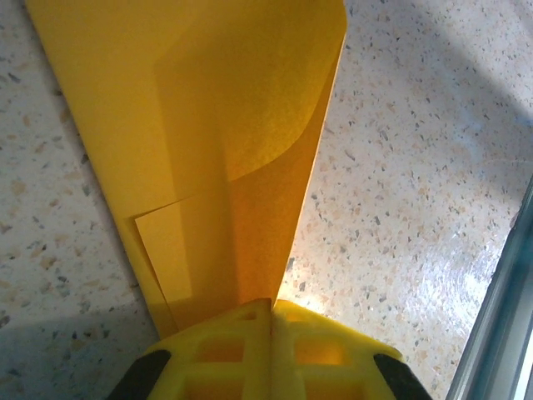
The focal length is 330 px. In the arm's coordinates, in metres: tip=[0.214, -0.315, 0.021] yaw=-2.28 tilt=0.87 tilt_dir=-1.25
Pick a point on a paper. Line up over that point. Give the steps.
Paper: pixel (196, 99)
Where the gripper would land: (253, 315)
Error right in the image ~ -0.025 m
Error up in the image ~ 0.064 m
Image right, in the arm's axes = (cos(yaw), sin(yaw)) = (cos(-2.28), sin(-2.28)) = (-0.651, -0.759)
Image up, in the arm's axes = (-sin(yaw), cos(yaw)) = (0.759, -0.651)
Move = error right * image right + error up * image up = -0.025 * (-0.651, -0.759) + 0.064 * (0.759, -0.651) = (0.065, -0.023) m
New position = tip + move = (0.214, -0.315) + (0.065, -0.023) = (0.279, -0.338) m
Distance to move = sqrt(0.065**2 + (-0.023)**2) = 0.069 m
Lined up before the move (within 0.02 m)? 0.069 >= 0.02, so no
